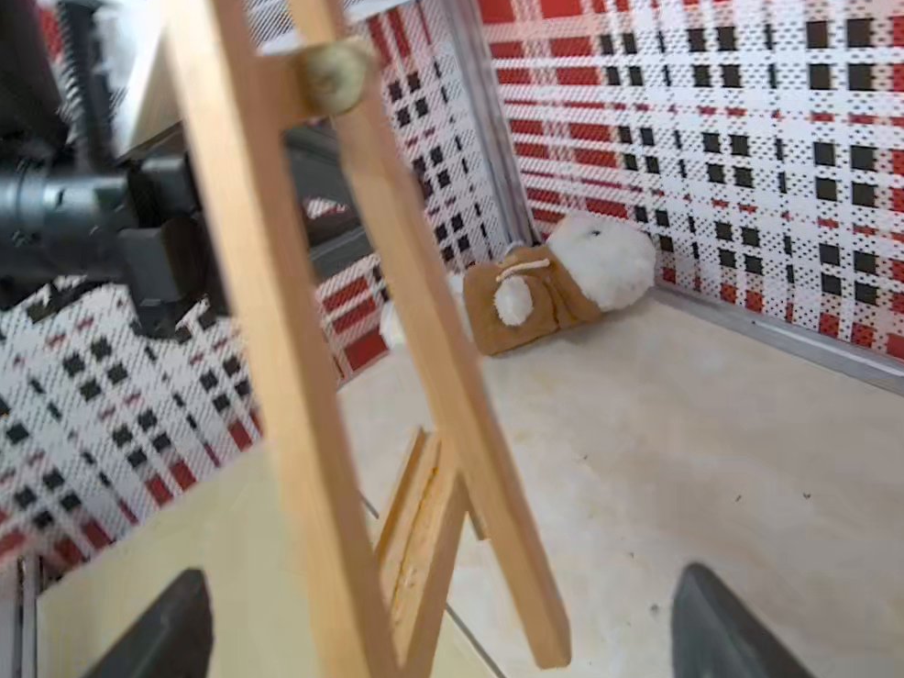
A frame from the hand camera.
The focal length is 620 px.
Question: The hinge knob @ (337, 74) sideways from the fingers: how far? Report lengths in centimetres. No need to be exact. Format: JSON Use signs: + is right.
Answer: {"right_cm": -3}

Question: Teleop check — nudging the hand 5.6 cm forward, would it still be short of the hinge knob @ (337, 74)? Format: JSON
Answer: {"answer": true}

Question: Relative to the claw's center line in the wrist camera, how far up or down is the hinge knob @ (337, 74)? Report lengths in centimetres. No need to be exact. Format: JSON Use signs: + is up.
Answer: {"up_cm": 5}

